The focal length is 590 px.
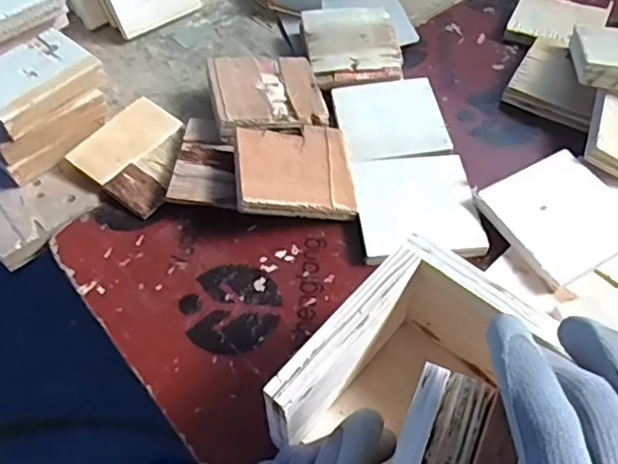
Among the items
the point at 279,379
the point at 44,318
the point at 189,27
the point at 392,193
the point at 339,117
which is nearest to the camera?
the point at 279,379

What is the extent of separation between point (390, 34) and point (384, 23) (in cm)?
1.6

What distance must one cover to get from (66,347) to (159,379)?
31.58 inches

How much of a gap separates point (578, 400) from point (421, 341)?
6.45 inches

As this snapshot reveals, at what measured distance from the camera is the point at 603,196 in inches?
17.28

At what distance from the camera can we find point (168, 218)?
45.7 centimetres

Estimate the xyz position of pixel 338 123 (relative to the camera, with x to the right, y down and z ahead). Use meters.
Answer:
(0.026, -0.093, 0.502)

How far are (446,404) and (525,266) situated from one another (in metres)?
0.175

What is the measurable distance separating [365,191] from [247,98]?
0.406ft

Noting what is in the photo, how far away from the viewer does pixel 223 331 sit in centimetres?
40.1

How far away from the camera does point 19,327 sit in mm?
1097

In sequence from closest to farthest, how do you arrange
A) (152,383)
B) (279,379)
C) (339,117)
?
1. (279,379)
2. (152,383)
3. (339,117)

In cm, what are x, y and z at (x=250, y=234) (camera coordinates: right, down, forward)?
(-4.4, 0.2, 44.5)

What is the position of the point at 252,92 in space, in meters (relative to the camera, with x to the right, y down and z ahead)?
(-0.046, -0.115, 0.484)

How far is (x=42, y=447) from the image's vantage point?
3.146 ft

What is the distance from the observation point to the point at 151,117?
0.502 metres

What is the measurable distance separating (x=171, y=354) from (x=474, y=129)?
1.023ft

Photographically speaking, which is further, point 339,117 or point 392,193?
point 339,117

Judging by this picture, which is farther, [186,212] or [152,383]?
[186,212]

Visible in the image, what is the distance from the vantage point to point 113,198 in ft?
1.526

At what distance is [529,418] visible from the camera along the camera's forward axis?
0.703ft

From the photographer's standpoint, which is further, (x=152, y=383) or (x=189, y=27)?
(x=189, y=27)

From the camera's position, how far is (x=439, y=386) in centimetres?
27.2
